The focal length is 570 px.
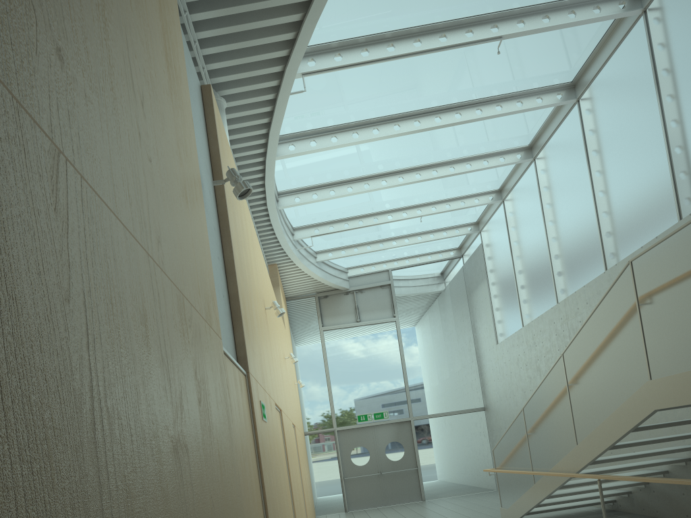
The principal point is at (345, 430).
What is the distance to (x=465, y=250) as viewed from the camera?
1464 cm

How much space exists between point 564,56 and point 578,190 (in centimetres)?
181

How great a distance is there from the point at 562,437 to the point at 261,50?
508cm

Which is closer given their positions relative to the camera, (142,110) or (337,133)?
(142,110)

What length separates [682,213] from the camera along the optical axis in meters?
6.36

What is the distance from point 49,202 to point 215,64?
547 cm

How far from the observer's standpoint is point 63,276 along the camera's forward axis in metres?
1.06

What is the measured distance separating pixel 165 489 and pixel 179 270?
0.94 m

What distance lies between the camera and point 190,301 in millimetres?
2222

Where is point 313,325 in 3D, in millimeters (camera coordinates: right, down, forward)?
(-828, -2714, 14800)

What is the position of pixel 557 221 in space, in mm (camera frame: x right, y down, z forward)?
(3467, -3427, 9397)

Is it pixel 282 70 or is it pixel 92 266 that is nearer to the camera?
pixel 92 266

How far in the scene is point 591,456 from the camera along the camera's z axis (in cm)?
587

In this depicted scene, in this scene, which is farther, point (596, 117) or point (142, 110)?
point (596, 117)

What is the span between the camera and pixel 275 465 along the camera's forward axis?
196 inches

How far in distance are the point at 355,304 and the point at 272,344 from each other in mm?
8325

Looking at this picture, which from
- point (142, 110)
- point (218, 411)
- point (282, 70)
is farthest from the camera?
point (282, 70)

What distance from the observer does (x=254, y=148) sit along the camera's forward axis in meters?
7.21

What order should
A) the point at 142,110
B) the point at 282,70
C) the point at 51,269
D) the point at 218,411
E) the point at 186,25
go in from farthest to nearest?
the point at 282,70 → the point at 186,25 → the point at 218,411 → the point at 142,110 → the point at 51,269

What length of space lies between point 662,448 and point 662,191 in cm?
308

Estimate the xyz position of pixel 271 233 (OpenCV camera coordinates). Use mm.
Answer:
(-1320, -3517, 10239)

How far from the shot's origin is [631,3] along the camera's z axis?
652cm

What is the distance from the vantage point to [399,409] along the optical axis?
14762 millimetres
